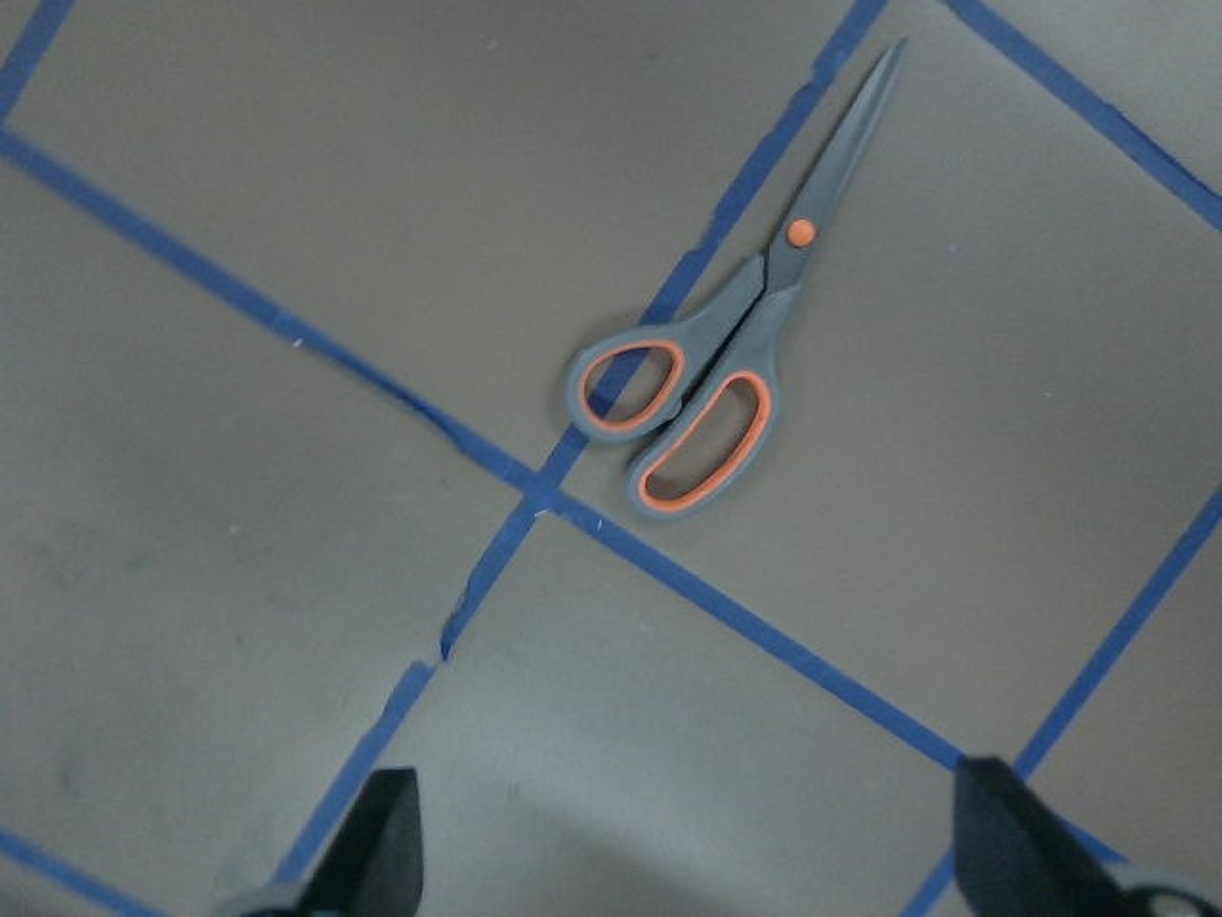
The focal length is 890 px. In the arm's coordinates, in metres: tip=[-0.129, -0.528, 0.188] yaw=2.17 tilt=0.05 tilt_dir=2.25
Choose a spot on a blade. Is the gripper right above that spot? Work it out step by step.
Blade: at (816, 201)
Going straight down, the gripper lands at: (624, 556)
Gap right in the image ≈ 0.076 m
Gap up in the image ≈ 0.137 m
Image right, in the arm's axes = (cos(yaw), sin(yaw)) = (cos(2.17), sin(2.17)) = (-0.564, 0.826)
Image up, in the arm's axes = (-sin(yaw), cos(yaw)) = (-0.826, -0.564)
Move = gap right × image right + gap up × image up = 0.076 × (-0.564, 0.826) + 0.137 × (-0.826, -0.564) = (-0.156, -0.014) m
New position = tip + move = (-0.129, -0.528) + (-0.156, -0.014) = (-0.285, -0.542) m
Distance to move = √((-0.156)² + (-0.014)²) = 0.157 m
Lined up (within 0.02 m)? 0.157 ≥ 0.02, so no
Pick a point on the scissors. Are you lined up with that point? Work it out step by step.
Scissors: at (722, 344)
Going straight down, the gripper lands at: (624, 556)
Gap right in the image ≈ 0.039 m
Gap up in the image ≈ 0.084 m
Image right, in the arm's axes = (cos(yaw), sin(yaw)) = (cos(2.17), sin(2.17)) = (-0.564, 0.826)
Image up, in the arm's axes = (-sin(yaw), cos(yaw)) = (-0.826, -0.564)
Move = gap right × image right + gap up × image up = 0.039 × (-0.564, 0.826) + 0.084 × (-0.826, -0.564) = (-0.091, -0.015) m
New position = tip + move = (-0.129, -0.528) + (-0.091, -0.015) = (-0.220, -0.543) m
Distance to move = √((-0.091)² + (-0.015)²) = 0.092 m
Lined up (within 0.02 m)? 0.092 ≥ 0.02, so no
